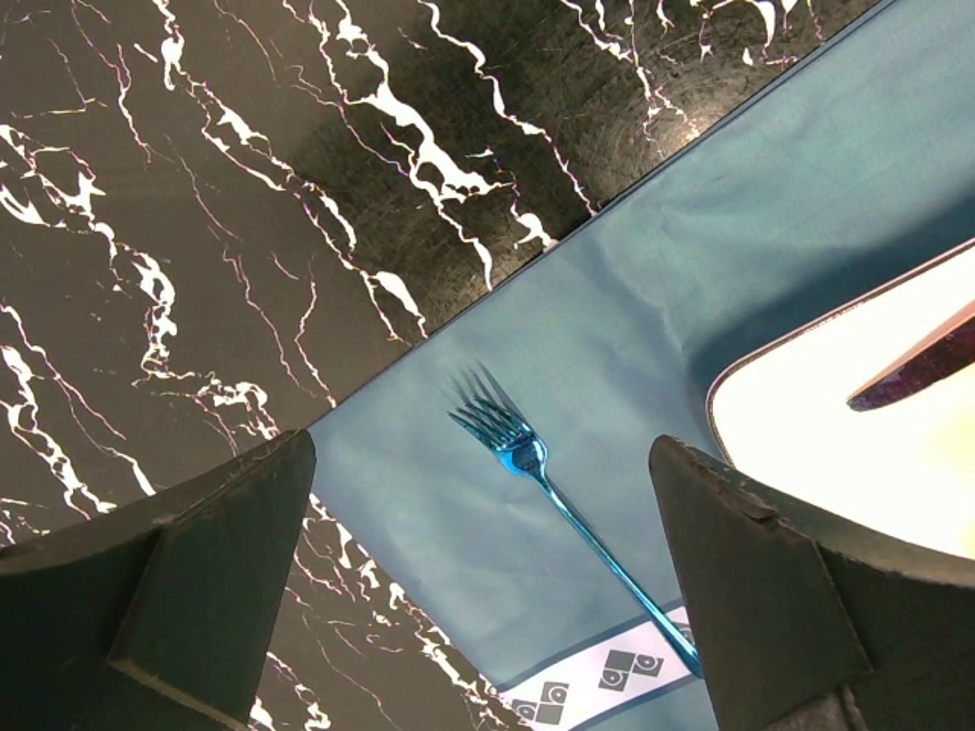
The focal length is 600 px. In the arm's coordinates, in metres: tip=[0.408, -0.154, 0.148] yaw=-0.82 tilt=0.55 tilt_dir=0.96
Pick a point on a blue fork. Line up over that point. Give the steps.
Blue fork: pixel (495, 425)
Where the gripper would land: (522, 320)
Gap right in the picture: about -0.012 m
Gap up in the picture: about -0.054 m
Picture right, in the arm's axes = (cos(yaw), sin(yaw)) = (cos(-0.82), sin(-0.82)) = (0.682, -0.731)
Picture up, in the arm's axes = (-sin(yaw), cos(yaw)) = (0.731, 0.682)
Move = gap right * picture right + gap up * picture up = -0.012 * (0.682, -0.731) + (-0.054) * (0.731, 0.682) = (-0.048, -0.028) m
New position = tip + move = (0.408, -0.154) + (-0.048, -0.028) = (0.360, -0.182) m
Length of the move = sqrt((-0.048)^2 + (-0.028)^2) = 0.056 m
Already lined up (within 0.02 m)? 0.056 >= 0.02, so no
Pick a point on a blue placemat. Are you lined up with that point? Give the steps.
Blue placemat: pixel (834, 183)
Where the gripper would land: (522, 320)
Gap right in the picture: about 0.123 m
Gap up in the picture: about 0.063 m
Picture right, in the arm's axes = (cos(yaw), sin(yaw)) = (cos(-0.82), sin(-0.82)) = (0.682, -0.731)
Picture up, in the arm's axes = (-sin(yaw), cos(yaw)) = (0.731, 0.682)
Move = gap right * picture right + gap up * picture up = 0.123 * (0.682, -0.731) + 0.063 * (0.731, 0.682) = (0.130, -0.047) m
New position = tip + move = (0.408, -0.154) + (0.130, -0.047) = (0.538, -0.201) m
Length of the move = sqrt(0.130^2 + (-0.047)^2) = 0.138 m
Lined up (within 0.02 m)? 0.138 >= 0.02, so no
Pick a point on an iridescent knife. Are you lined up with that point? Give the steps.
Iridescent knife: pixel (946, 351)
Where the gripper would land: (522, 320)
Gap right in the picture: about 0.174 m
Gap up in the picture: about -0.001 m
Picture right, in the arm's axes = (cos(yaw), sin(yaw)) = (cos(-0.82), sin(-0.82)) = (0.682, -0.731)
Picture up, in the arm's axes = (-sin(yaw), cos(yaw)) = (0.731, 0.682)
Move = gap right * picture right + gap up * picture up = 0.174 * (0.682, -0.731) + (-0.001) * (0.731, 0.682) = (0.118, -0.128) m
New position = tip + move = (0.408, -0.154) + (0.118, -0.128) = (0.526, -0.282) m
Length of the move = sqrt(0.118^2 + (-0.128)^2) = 0.174 m
Lined up (within 0.02 m)? 0.174 >= 0.02, so no
